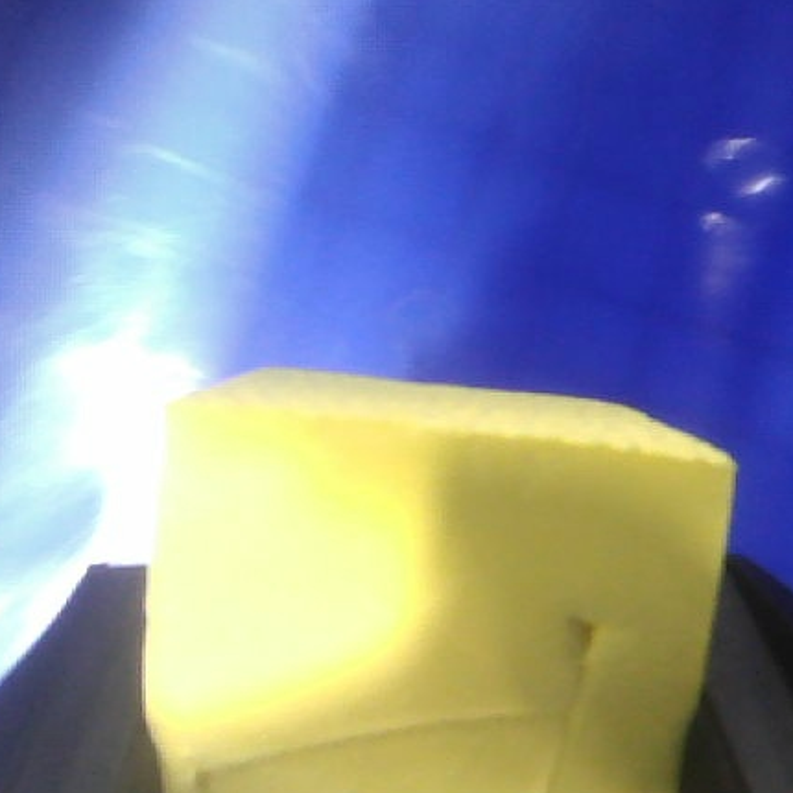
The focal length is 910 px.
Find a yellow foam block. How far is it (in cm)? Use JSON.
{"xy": [430, 598], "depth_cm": 8.3}
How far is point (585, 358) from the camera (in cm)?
24.4
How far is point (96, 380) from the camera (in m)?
0.242
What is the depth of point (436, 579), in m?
0.083
